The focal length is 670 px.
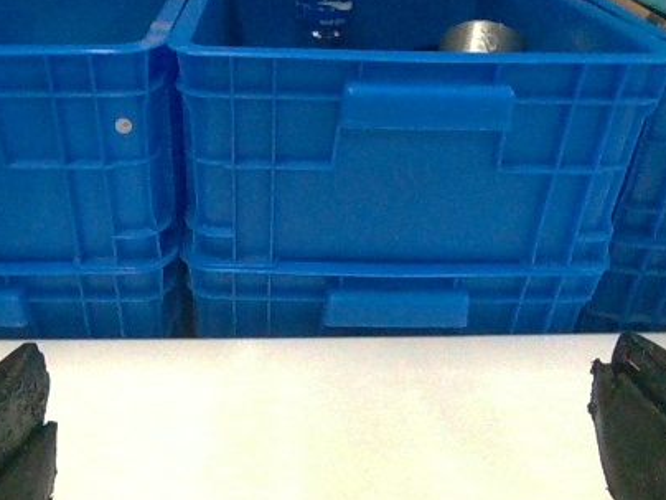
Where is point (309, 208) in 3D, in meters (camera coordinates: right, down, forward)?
(-0.017, -0.028, 0.453)

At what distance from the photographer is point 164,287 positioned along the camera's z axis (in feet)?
1.570

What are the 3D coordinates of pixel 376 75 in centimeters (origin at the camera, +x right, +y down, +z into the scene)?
(2.6, -10.5, 39.9)

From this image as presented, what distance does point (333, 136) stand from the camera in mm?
422

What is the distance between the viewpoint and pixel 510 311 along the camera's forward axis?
516 mm

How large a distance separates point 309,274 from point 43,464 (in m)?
0.382

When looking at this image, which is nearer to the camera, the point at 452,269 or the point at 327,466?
the point at 327,466

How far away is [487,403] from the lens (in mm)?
448

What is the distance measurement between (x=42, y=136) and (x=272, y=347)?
21.2cm

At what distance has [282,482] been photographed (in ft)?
1.267

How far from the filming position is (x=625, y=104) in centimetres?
43.3

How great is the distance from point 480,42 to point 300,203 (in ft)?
0.896

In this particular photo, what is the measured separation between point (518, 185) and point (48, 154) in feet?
1.006

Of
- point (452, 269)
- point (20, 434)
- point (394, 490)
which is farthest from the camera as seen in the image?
point (452, 269)

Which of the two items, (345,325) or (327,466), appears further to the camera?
(345,325)

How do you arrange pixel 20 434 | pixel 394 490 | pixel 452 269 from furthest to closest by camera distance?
pixel 452 269
pixel 394 490
pixel 20 434

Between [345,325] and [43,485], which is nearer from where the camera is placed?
[43,485]

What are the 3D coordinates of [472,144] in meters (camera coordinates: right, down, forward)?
(0.088, -0.068, 0.434)

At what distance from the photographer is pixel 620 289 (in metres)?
0.561

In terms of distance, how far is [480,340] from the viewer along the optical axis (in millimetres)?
498

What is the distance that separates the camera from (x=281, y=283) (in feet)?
1.584

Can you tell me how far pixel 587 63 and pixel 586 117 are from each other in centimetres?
3.8

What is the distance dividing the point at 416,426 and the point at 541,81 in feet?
0.741
